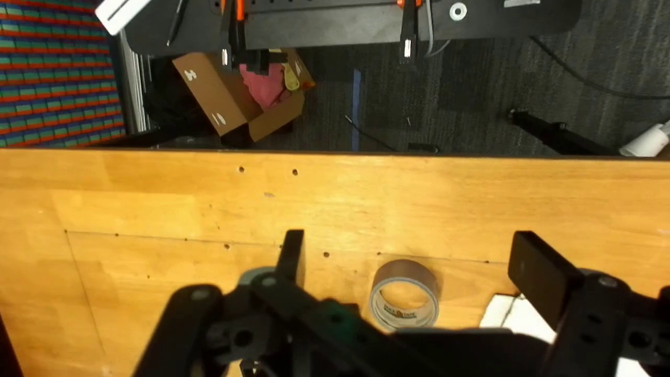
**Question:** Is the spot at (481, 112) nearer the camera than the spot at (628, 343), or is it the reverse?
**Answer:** spot at (628, 343)

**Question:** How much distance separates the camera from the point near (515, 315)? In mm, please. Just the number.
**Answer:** 520

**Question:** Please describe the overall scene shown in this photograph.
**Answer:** The view looks down on a varnished wooden surface with several small dark holes, on which a roll of tape rests near the black gripper fingers. Beyond its edge is a dark carpeted floor with an open cardboard box, and part of a dark grey surface holding tools is visible at the top. A brightly patterned area in red, green and blue occupies the upper left corner.

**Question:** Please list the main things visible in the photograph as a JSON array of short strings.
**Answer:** ["wooden surface", "roll of tape", "black gripper fingers", "open cardboard box", "dark grey surface", "tools with orange parts", "black cable", "dark carpet", "multicoloured patterned area", "white item at lower right"]

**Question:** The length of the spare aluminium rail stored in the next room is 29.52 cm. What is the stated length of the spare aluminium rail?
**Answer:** 29.52 cm

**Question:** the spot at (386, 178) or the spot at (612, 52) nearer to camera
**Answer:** spot at (386, 178)

